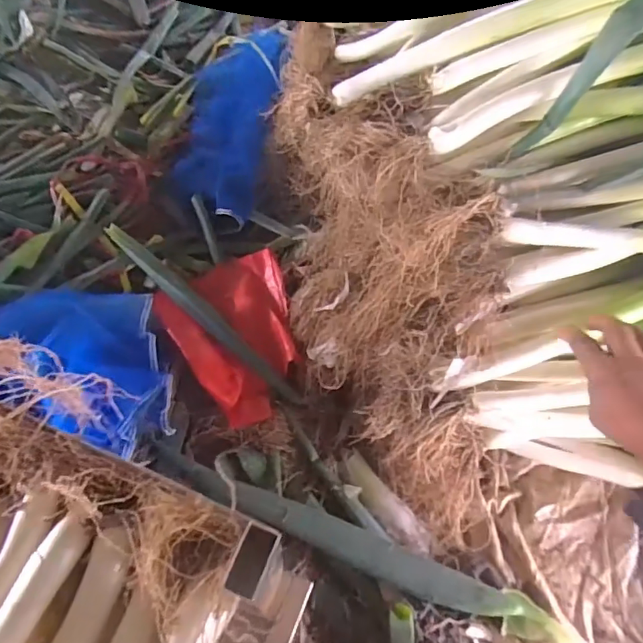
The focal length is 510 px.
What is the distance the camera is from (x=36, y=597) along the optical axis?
339 mm

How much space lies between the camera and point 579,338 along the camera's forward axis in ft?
1.54

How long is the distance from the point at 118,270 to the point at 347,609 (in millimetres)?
564

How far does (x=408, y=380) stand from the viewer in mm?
536

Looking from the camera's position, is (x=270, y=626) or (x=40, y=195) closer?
(x=270, y=626)

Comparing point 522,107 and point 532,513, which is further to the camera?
point 532,513

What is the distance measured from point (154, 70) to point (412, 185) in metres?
0.70

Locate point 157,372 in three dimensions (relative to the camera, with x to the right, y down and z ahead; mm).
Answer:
(-228, 71, 703)

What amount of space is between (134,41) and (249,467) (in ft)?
3.09

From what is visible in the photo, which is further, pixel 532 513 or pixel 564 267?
pixel 532 513

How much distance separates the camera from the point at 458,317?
554mm

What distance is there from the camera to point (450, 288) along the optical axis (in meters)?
0.55

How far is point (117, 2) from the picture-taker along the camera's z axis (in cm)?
109.8

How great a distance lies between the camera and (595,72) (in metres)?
0.50

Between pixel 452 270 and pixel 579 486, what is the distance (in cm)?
33.3

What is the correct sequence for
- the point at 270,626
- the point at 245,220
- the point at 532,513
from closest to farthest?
the point at 270,626
the point at 532,513
the point at 245,220

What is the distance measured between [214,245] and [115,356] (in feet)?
0.78

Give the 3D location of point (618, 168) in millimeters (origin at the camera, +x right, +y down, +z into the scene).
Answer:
(325, -168, 554)

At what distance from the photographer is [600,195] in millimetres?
565

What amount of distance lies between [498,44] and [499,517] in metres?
0.55

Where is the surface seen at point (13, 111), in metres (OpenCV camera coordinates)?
(-0.589, -0.403, 0.967)

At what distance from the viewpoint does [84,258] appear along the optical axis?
777 mm

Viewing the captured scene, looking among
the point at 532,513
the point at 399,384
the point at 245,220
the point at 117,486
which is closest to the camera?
the point at 117,486
